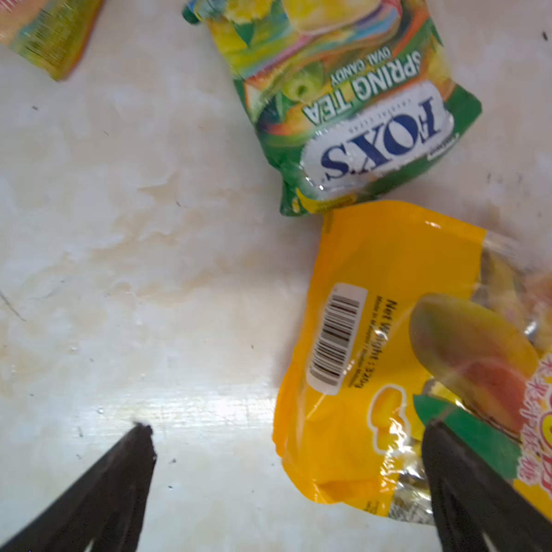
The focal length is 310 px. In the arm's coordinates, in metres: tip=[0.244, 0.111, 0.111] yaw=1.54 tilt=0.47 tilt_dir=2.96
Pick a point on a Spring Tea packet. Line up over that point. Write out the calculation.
Spring Tea packet: at (45, 29)
Where the gripper would land: (276, 349)
Gap right in the picture ≈ -0.129 m
Gap up in the picture ≈ 0.173 m
Picture right, in the arm's axes = (cos(yaw), sin(yaw)) = (cos(1.54), sin(1.54)) = (0.031, 1.000)
Picture up, in the arm's axes = (-sin(yaw), cos(yaw)) = (-1.000, 0.031)
Move = gap right × picture right + gap up × picture up = -0.129 × (0.031, 1.000) + 0.173 × (-1.000, 0.031) = (-0.177, -0.124) m
Goal = tip + move = (0.244, 0.111) + (-0.177, -0.124) = (0.067, -0.013) m
Length of the move = √((-0.177)² + (-0.124)²) = 0.216 m
Lined up before moving (within 0.02 m)? 0.216 ≥ 0.02, so no
